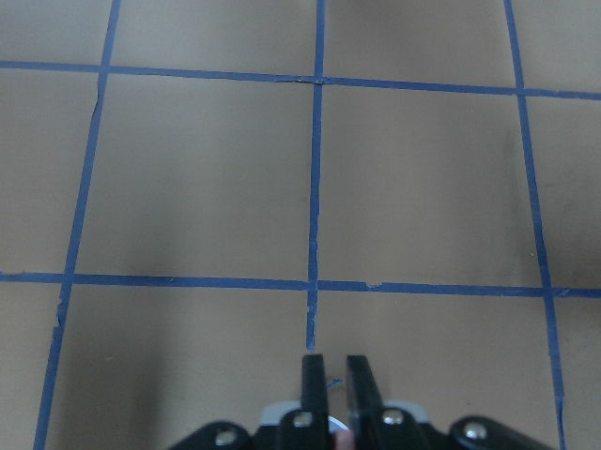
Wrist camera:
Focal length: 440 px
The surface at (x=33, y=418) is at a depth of 0.393 metres.
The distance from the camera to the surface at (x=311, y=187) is 0.471 metres.
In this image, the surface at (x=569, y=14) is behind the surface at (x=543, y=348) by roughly 0.120 metres.
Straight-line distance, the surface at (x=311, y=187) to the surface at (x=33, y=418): 0.343 metres.
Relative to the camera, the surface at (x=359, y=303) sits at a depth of 0.439 metres.
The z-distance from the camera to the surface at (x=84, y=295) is 0.426 metres.
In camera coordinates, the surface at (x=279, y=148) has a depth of 0.481 metres.
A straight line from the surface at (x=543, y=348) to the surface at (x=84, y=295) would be 0.458 metres long.
